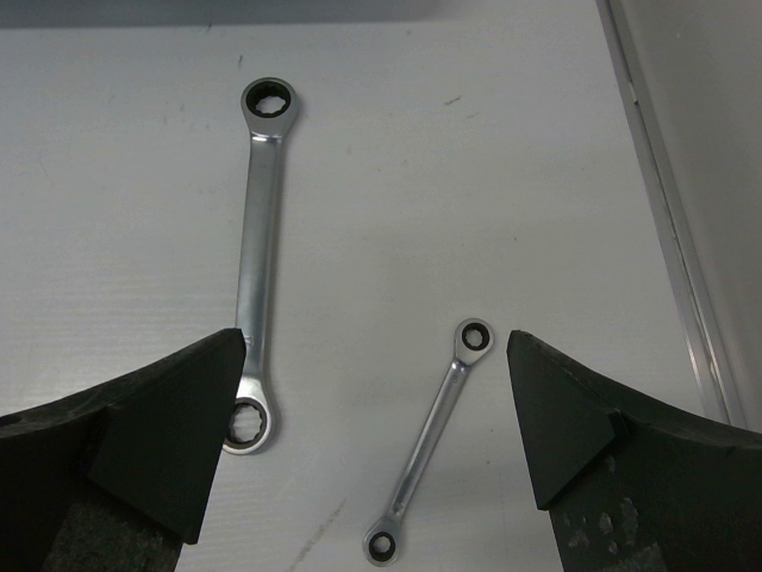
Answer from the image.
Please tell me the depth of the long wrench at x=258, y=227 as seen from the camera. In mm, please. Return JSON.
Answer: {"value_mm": 280}
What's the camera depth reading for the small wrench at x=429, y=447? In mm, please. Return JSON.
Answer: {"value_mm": 253}
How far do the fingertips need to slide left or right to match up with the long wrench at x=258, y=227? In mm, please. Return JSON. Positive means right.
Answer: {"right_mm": -75}
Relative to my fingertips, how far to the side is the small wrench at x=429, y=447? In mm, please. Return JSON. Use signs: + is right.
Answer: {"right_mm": 26}
